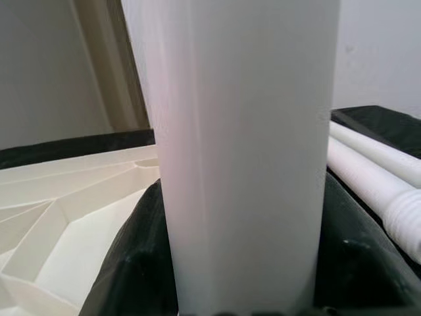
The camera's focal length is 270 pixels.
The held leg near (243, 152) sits 0.052 m from the camera.
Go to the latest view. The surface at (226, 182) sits 0.053 m from the camera.
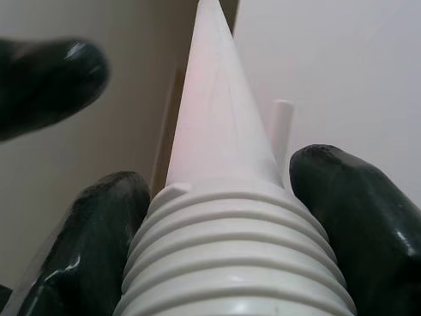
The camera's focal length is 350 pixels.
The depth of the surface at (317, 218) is 0.078 m.
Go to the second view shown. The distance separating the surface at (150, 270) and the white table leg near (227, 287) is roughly 0.015 m.
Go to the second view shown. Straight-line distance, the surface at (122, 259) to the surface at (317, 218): 0.043 m.
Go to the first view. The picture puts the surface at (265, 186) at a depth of 0.053 m.
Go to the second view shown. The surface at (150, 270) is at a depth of 0.062 m.
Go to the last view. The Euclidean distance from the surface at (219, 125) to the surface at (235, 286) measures 0.048 m.
